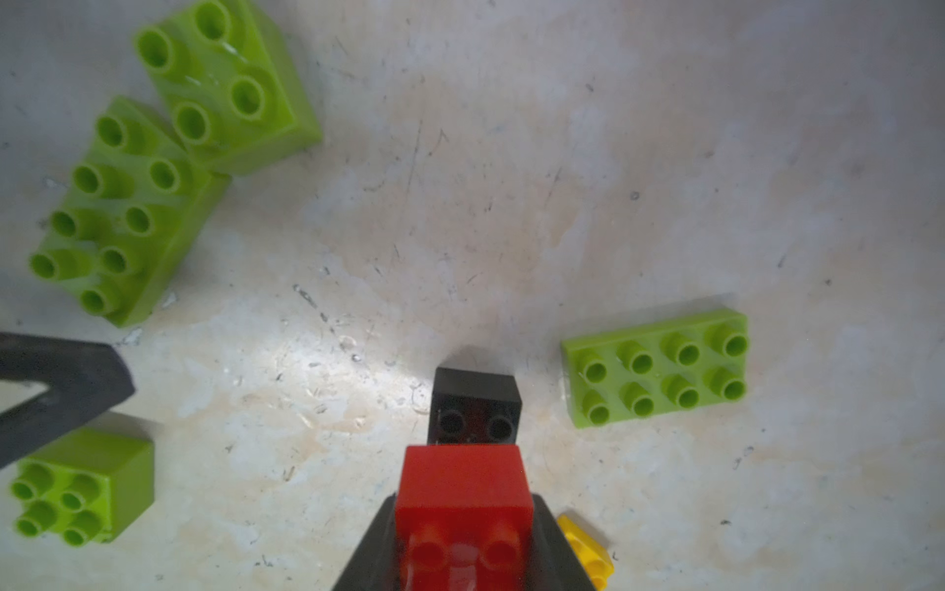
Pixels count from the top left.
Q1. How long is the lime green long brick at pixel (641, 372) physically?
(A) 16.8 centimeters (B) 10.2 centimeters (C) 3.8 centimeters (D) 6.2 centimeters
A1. D

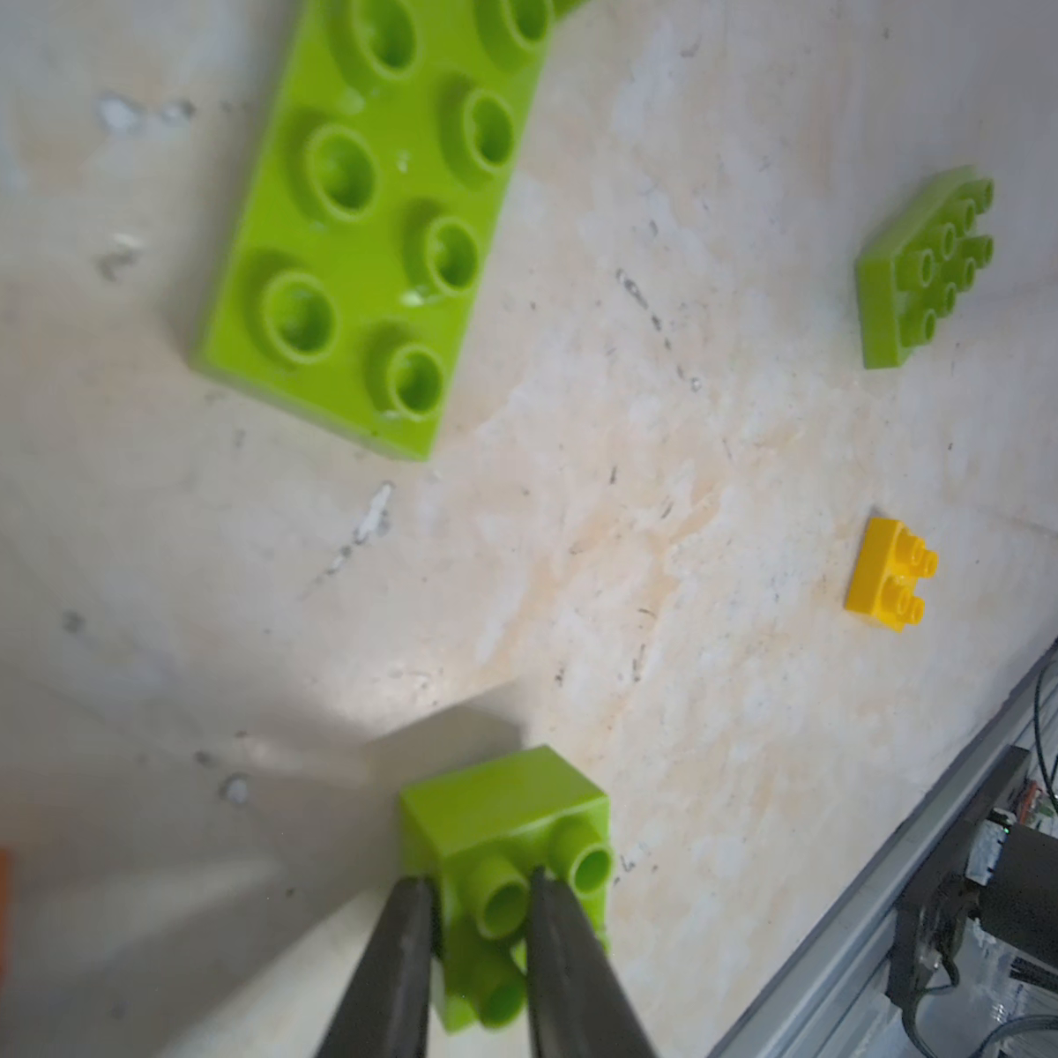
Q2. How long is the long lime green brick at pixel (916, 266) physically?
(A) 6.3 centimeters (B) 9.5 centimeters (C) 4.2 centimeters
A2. A

